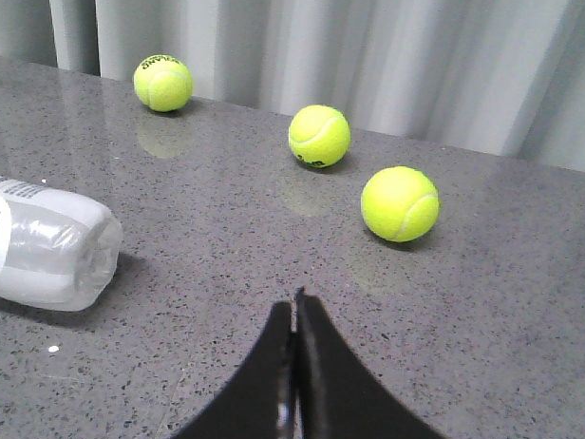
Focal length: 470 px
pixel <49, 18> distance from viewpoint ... 0.652 m
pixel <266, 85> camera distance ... 0.643 m
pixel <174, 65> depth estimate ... 0.547 m
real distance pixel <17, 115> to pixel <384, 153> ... 0.424 m
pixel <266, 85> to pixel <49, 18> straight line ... 0.320 m
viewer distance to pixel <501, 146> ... 0.624 m
